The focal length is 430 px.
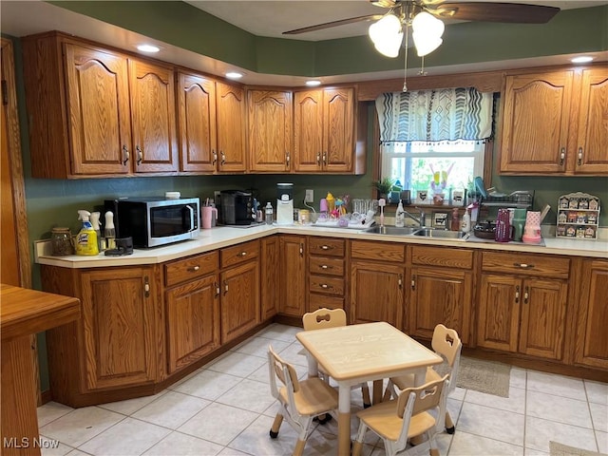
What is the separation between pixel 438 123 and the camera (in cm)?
367

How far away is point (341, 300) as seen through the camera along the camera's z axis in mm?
3684

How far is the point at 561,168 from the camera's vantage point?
10.2 ft

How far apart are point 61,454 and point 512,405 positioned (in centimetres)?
258

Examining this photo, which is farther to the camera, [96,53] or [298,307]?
[298,307]

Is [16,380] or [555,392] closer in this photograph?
[16,380]

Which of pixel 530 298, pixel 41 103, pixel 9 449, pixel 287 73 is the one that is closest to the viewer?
pixel 9 449

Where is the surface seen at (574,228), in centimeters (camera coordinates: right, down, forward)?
(209, 0, 330)

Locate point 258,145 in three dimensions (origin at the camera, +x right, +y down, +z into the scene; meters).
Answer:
(-0.42, -0.76, 3.94)

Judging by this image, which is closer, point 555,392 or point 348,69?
point 555,392

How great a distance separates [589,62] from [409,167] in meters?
1.52

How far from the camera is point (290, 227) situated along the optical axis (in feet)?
12.6

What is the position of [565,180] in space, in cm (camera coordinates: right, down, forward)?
(206, -37, 336)

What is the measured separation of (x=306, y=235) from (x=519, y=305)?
173 cm

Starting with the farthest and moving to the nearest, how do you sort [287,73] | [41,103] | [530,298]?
[287,73]
[530,298]
[41,103]

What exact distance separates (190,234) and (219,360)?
100cm

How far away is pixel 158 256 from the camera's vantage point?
2607 millimetres

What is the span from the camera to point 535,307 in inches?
119

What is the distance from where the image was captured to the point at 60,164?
8.07ft

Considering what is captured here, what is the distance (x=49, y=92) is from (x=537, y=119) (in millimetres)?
3247

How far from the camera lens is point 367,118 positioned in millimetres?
4004

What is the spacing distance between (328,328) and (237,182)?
2.31 meters

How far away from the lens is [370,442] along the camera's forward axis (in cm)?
229
